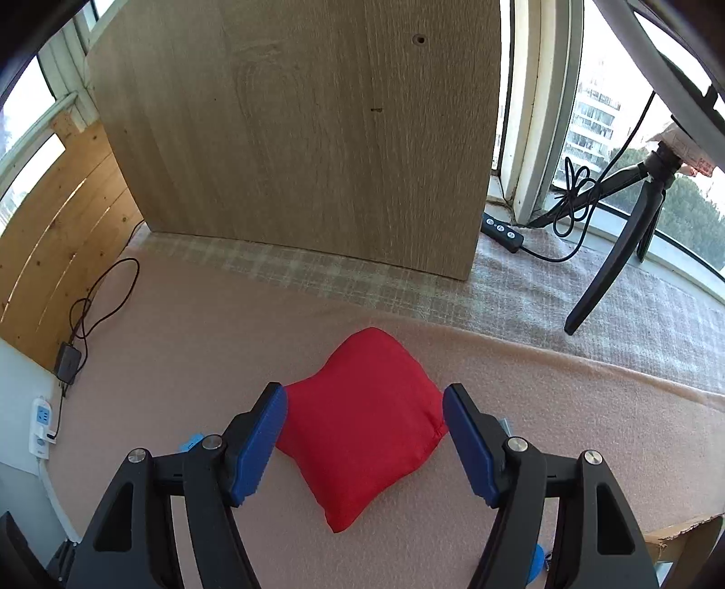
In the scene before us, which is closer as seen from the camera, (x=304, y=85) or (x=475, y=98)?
(x=475, y=98)

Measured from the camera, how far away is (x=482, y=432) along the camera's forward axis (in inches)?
3.10

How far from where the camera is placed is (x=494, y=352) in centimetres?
21.4

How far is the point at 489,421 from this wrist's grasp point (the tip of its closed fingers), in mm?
62

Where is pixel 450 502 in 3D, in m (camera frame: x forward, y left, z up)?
(0.165, -0.064, -0.139)

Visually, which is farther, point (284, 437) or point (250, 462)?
point (284, 437)

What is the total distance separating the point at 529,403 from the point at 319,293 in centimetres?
21.7

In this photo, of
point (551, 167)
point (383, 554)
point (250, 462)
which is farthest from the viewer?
point (551, 167)

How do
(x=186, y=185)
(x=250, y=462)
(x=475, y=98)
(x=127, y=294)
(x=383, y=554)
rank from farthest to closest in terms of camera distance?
1. (x=127, y=294)
2. (x=186, y=185)
3. (x=383, y=554)
4. (x=475, y=98)
5. (x=250, y=462)

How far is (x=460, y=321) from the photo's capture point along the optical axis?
0.771ft

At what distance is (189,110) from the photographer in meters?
0.190

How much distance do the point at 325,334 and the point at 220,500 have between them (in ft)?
0.652

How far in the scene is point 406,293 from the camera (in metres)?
0.257

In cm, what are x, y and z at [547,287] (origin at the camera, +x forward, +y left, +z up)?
(23.5, -18.3, 2.7)

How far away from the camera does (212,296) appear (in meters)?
0.295

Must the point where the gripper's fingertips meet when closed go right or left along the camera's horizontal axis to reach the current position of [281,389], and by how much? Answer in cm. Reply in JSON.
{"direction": "left", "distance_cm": 3.6}

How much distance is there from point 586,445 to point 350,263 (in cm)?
28.6

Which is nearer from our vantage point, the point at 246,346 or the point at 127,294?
the point at 246,346

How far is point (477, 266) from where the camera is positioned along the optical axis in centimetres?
25.8

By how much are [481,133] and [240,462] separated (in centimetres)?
21.3

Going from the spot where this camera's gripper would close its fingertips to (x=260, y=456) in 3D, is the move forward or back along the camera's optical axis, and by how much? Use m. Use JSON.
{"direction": "back", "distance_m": 0.048}

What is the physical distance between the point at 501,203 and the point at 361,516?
35.1 cm

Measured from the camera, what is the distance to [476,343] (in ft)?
0.721

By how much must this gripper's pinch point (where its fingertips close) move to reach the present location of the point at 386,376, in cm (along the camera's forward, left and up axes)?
(5.4, -1.4, -0.5)

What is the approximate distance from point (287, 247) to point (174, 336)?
175 millimetres

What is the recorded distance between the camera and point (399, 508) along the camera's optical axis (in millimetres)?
170

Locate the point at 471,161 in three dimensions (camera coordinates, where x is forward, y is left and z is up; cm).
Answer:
(16.4, -7.5, 10.7)
